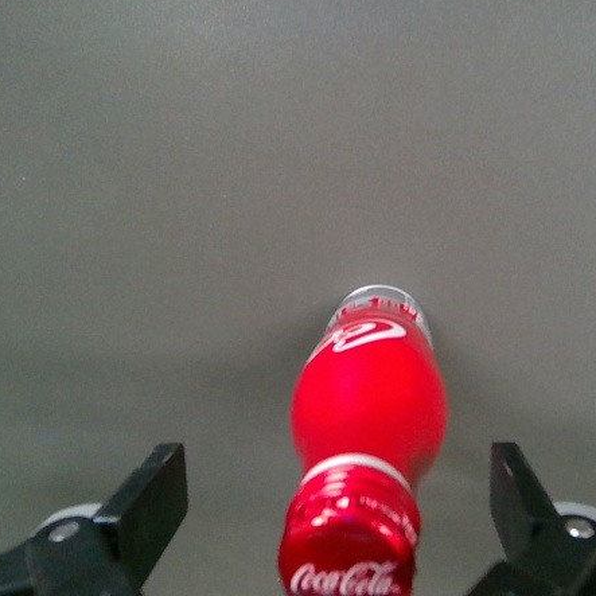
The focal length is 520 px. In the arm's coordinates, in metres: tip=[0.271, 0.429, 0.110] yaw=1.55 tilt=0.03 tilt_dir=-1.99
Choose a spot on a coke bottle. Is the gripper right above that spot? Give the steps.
Coke bottle: pixel (370, 413)
Going straight down, the gripper lands at: (333, 451)
Error right in the image: about 0.013 m
Error up in the image: about 0.017 m
Image right, in the arm's axes = (cos(yaw), sin(yaw)) = (cos(1.55), sin(1.55)) = (0.021, 1.000)
Image up, in the arm's axes = (-sin(yaw), cos(yaw)) = (-1.000, 0.021)
Move = error right * image right + error up * image up = 0.013 * (0.021, 1.000) + 0.017 * (-1.000, 0.021) = (-0.017, 0.013) m
New position = tip + move = (0.271, 0.429) + (-0.017, 0.013) = (0.254, 0.442) m
Distance to move = sqrt((-0.017)^2 + 0.013^2) = 0.021 m
Lined up (within 0.02 m)? 0.021 >= 0.02, so no
